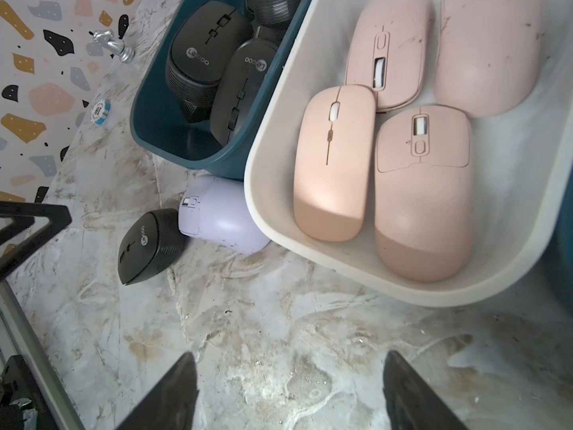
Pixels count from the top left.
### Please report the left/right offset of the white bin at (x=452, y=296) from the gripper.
It's 2.7 in right.

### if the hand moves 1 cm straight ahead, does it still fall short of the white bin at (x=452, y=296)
Yep.

